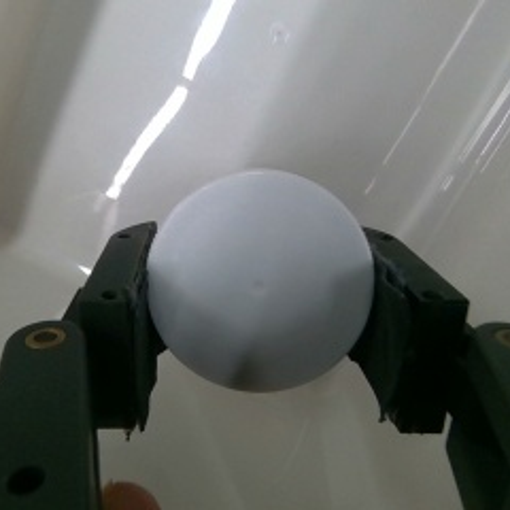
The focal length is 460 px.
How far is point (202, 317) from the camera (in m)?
0.09
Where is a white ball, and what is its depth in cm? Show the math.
Position in the image: (260, 279)
Edge pixels: (149, 281), (372, 281)
Size in pixels = 372 − 149 = 223 px
Real size ≈ 4.4 cm
Distance = focal length × real size ÷ size in pixels = 460 × 4.4 ÷ 223 = 9.1 cm
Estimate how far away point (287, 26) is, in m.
0.14
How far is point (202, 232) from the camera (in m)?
0.09
